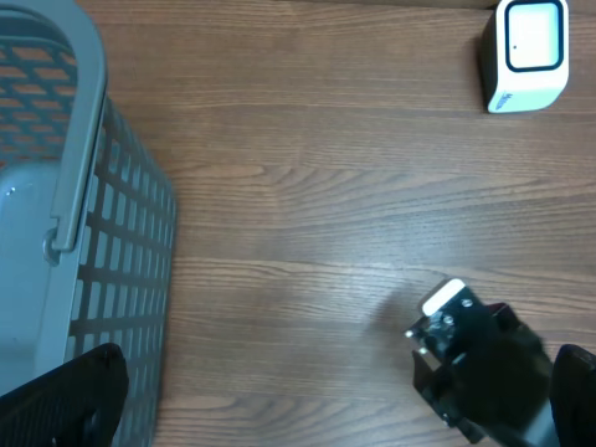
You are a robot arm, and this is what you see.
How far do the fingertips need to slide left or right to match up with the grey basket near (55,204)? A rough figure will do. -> For the grey basket near (55,204): 15 cm left.
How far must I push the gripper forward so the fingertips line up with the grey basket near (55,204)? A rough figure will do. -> 13 cm in the pointing direction.
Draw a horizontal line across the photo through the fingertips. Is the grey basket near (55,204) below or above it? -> In the photo, the grey basket near (55,204) is above the fingertips.
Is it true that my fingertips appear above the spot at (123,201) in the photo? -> No.
